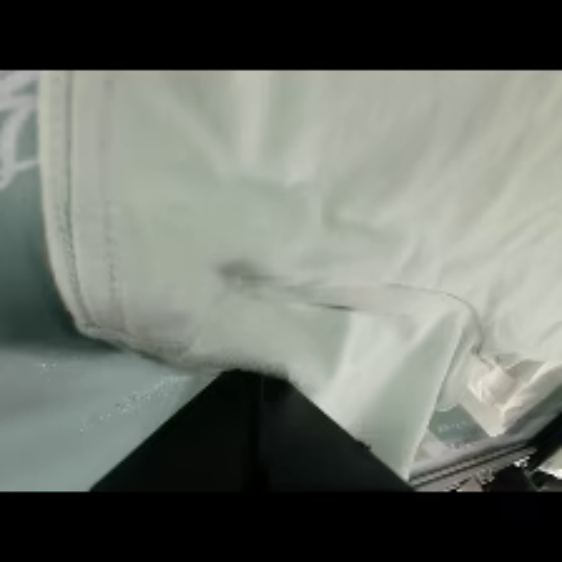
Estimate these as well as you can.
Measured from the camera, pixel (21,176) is 3.8 in away.
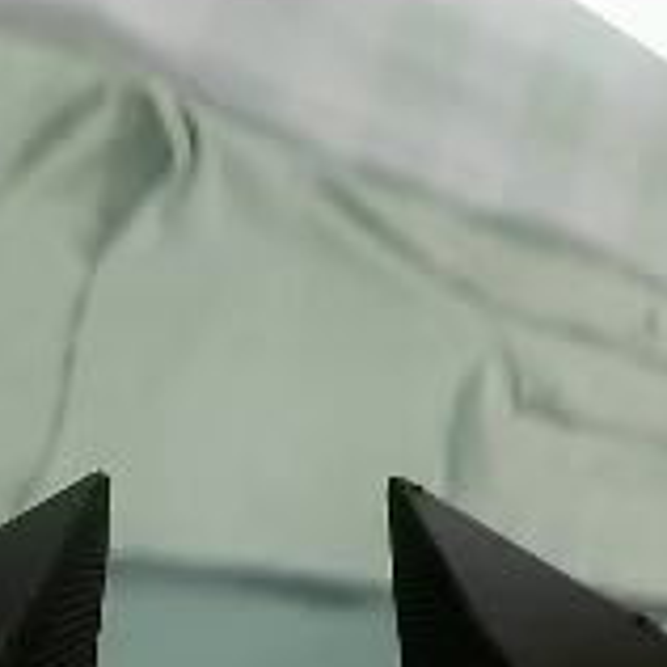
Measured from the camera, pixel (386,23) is 16.3 in away.
